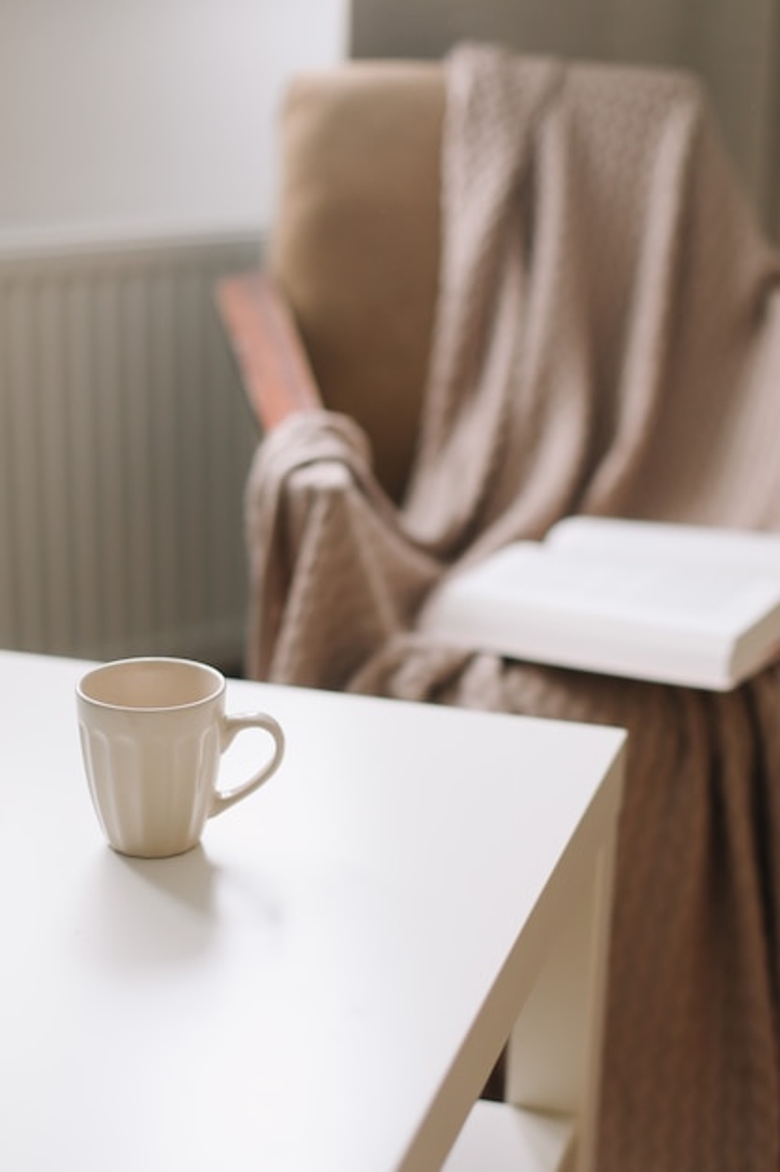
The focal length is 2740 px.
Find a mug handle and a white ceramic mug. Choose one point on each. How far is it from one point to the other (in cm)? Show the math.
Mug handle: at (262, 774), depth ≈ 162.0 cm
White ceramic mug: at (161, 751), depth ≈ 157.5 cm
Difference across the image ≈ 5.8 cm
Depth difference = 162.0 − 157.5 = 4.5 cm
Total distance = √(difference across the image² + depth difference²) = √(5.8² + 4.5²) = 7.3 cm
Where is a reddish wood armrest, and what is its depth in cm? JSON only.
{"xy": [266, 347], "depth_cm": 266.8}
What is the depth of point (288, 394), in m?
2.58
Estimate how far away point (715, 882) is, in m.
2.27
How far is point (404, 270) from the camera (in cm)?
280.6
